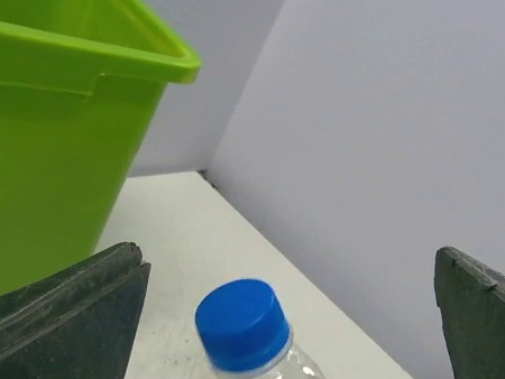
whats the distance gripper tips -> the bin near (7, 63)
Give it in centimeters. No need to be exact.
~29 cm
